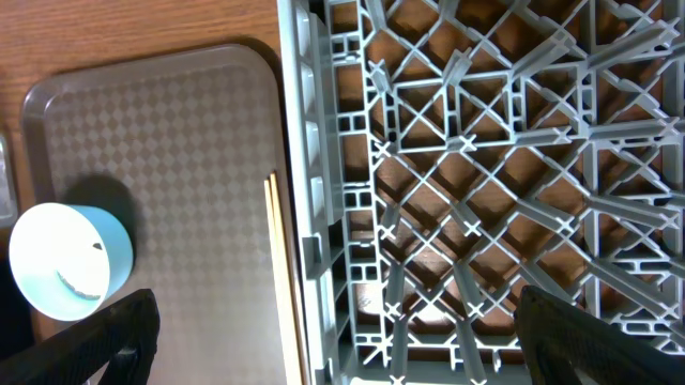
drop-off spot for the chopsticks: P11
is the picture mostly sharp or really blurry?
mostly sharp
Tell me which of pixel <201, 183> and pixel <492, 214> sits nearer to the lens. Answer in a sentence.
It's pixel <492, 214>.
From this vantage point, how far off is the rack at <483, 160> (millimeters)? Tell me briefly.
Maybe 290 mm.
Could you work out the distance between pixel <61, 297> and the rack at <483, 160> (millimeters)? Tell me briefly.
Around 448 mm.
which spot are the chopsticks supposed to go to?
the chopsticks should go to P11.
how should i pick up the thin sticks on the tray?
gently, pinching near the middle
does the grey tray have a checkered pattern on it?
yes, the tray's surface has a checkered pattern.
